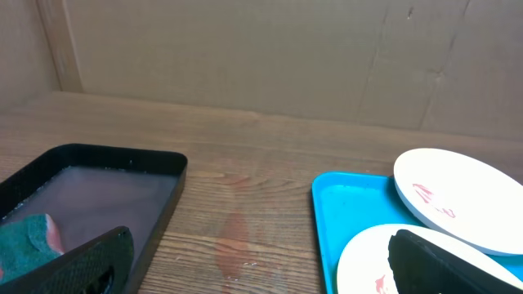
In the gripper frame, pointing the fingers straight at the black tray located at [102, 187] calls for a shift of 213 mm left and 131 mm down.
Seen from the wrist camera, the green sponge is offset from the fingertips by 215 mm left.
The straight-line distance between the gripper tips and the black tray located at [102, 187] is 335 mm.
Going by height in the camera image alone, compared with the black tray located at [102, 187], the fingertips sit lower.
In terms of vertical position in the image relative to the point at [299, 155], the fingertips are further down.
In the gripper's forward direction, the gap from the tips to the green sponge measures 112 mm.
